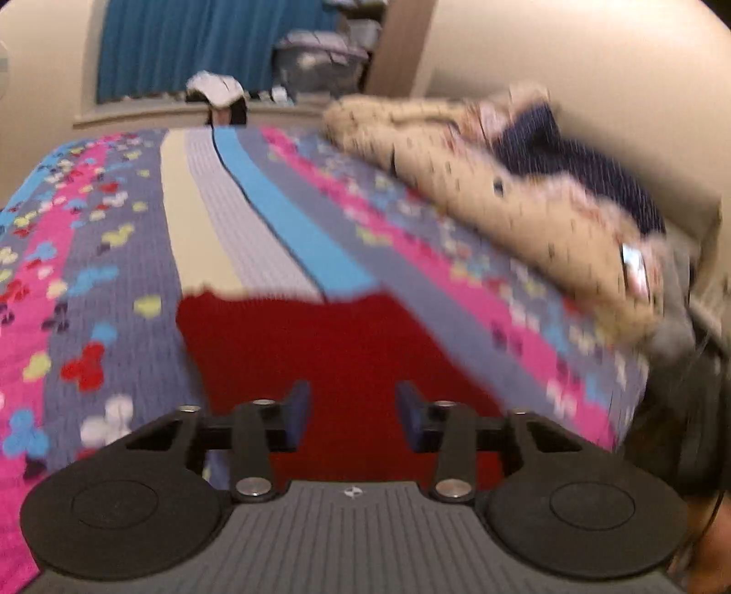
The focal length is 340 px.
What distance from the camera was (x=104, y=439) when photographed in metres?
0.232

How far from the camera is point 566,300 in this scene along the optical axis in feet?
2.295

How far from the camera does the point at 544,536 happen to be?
4.1 cm

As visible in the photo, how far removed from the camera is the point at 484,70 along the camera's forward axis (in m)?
1.577

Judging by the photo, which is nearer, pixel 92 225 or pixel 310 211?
pixel 92 225

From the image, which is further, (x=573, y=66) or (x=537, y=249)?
(x=573, y=66)

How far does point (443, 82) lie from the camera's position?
1.753 meters

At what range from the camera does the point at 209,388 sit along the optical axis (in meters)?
0.285

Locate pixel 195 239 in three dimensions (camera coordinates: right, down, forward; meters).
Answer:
(-0.280, -0.116, 0.535)

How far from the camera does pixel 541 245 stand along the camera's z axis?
2.384 ft

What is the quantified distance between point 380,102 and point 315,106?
0.991 m

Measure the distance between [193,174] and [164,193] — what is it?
0.154 m

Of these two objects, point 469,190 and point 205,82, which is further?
point 205,82

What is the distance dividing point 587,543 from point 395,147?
3.864 feet

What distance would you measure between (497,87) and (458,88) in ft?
0.854

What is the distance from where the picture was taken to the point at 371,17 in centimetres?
191.3

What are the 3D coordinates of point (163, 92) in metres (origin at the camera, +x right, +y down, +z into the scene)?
(-1.404, -1.550, 1.798)
